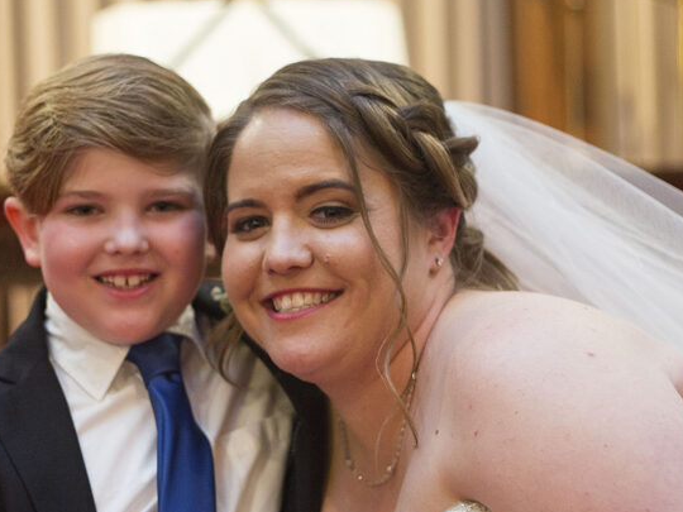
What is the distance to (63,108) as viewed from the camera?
2.01 meters

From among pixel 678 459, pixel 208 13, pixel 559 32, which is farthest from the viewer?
pixel 559 32

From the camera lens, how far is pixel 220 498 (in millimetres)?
1972

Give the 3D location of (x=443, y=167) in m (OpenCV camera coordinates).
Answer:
(0.16, -0.14, 1.83)

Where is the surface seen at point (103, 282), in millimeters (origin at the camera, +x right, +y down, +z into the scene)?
(-420, 46, 2009)

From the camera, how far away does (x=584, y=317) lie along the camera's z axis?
1.76 metres

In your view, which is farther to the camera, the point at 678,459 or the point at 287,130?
the point at 287,130

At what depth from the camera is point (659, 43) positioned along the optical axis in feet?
17.3

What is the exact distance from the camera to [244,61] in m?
3.28

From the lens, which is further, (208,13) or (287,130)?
(208,13)

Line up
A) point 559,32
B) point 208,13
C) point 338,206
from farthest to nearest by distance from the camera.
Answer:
point 559,32 > point 208,13 > point 338,206

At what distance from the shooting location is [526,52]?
508 centimetres

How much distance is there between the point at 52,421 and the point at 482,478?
0.73m

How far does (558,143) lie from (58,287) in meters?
1.01

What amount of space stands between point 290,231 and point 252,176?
0.36 feet

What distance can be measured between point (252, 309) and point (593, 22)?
364 cm

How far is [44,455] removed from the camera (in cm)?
185

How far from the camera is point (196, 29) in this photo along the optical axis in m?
3.38

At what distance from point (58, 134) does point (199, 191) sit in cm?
27

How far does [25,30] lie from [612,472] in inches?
162

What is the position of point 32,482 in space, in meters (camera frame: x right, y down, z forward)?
(-0.50, 0.36, 1.81)

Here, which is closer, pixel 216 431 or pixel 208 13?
pixel 216 431

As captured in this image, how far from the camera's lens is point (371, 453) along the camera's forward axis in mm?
2049
